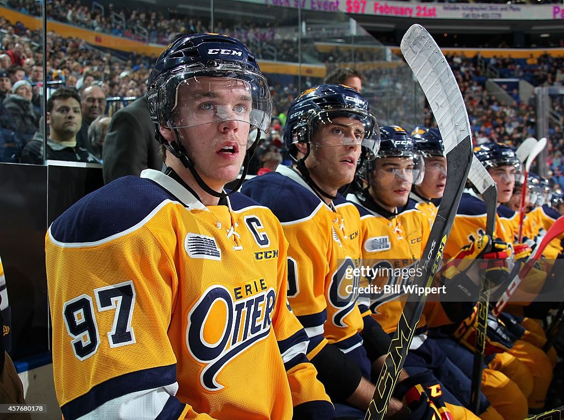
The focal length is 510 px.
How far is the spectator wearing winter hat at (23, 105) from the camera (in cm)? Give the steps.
Opposite edges: (17, 81), (29, 138)
Actual size ≈ 22.9 cm
Size in the image = sqrt((29 - 17)^2 + (138 - 81)^2) = 58 px
Distance from the camera = focal length * actual size / size in the image = 510 * 22.9 / 58 = 201.4 cm
